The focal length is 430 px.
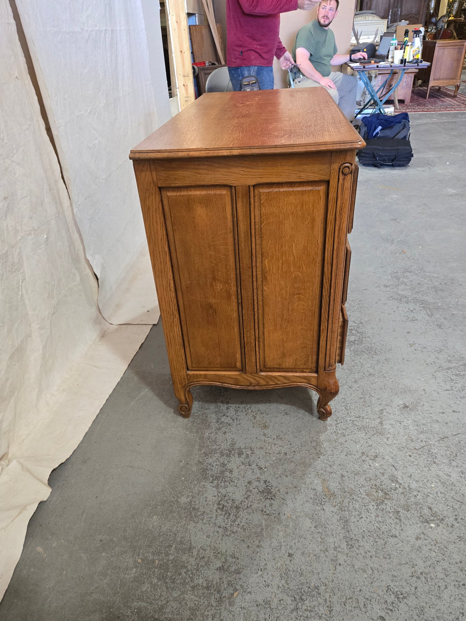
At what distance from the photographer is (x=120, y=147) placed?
2397 mm

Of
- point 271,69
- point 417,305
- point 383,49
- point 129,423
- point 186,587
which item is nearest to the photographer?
point 186,587

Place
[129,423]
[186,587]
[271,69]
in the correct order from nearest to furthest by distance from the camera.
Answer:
[186,587] → [129,423] → [271,69]

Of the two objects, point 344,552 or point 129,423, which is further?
point 129,423

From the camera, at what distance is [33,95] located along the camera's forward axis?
1561 millimetres

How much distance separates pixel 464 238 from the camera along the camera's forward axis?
275 cm

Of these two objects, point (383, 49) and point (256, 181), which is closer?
point (256, 181)

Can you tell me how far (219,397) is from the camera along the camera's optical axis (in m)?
1.74

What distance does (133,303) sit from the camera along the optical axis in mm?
2355

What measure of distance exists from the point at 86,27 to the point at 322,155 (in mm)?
1524

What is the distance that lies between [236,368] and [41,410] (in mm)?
782

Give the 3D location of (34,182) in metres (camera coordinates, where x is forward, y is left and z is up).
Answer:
(1.56, 0.72, 0.47)

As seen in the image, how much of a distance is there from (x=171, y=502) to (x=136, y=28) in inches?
104

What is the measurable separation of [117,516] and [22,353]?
66 centimetres

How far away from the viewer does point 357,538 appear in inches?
46.8

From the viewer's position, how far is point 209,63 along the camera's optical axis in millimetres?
5270

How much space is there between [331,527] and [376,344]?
930 millimetres

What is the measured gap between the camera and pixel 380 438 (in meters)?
1.49

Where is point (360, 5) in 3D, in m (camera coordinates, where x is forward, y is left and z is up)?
(9.80, -2.95, 7.06)

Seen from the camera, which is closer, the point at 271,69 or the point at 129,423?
the point at 129,423

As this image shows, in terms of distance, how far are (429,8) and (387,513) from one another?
12319mm

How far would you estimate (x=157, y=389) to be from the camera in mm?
1791

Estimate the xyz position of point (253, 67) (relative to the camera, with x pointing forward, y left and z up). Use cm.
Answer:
(265, -13, 151)
